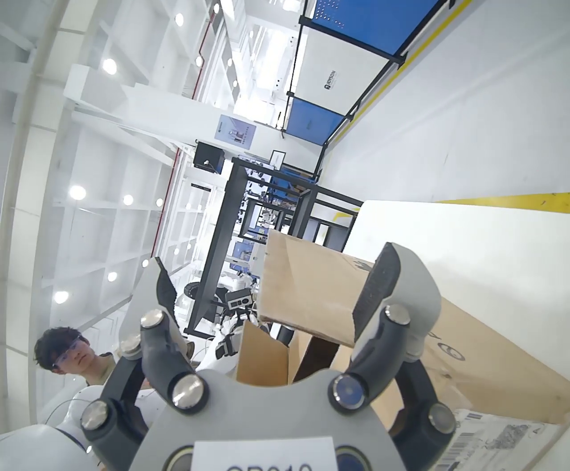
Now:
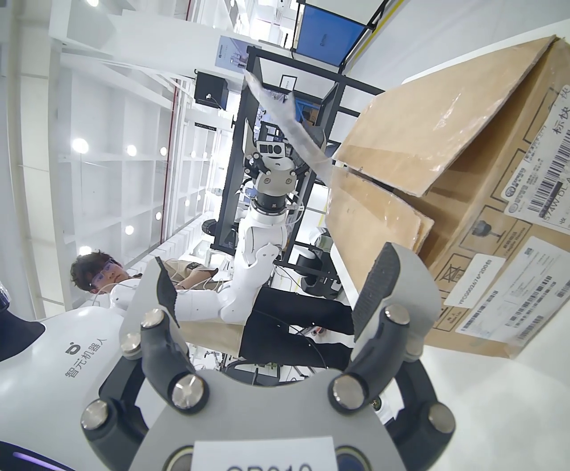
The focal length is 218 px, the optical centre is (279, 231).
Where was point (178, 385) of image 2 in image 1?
on the gripper
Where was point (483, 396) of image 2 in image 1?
out of view
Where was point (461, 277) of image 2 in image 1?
out of view
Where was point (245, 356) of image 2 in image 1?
hidden
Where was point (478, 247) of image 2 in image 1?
out of view
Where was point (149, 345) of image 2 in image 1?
on the gripper
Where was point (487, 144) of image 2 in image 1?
hidden
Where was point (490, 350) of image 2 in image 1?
out of view
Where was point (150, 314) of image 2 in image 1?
on the gripper
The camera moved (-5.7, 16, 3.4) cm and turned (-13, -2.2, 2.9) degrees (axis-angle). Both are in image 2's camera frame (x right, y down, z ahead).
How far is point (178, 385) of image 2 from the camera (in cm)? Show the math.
Match in image 1: it moves with the camera, so can't triangulate
Estimated depth ≈ 5.7 cm
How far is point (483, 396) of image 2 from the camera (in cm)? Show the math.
Match in image 1: out of view, so can't triangulate
Estimated depth ≈ 22.9 cm
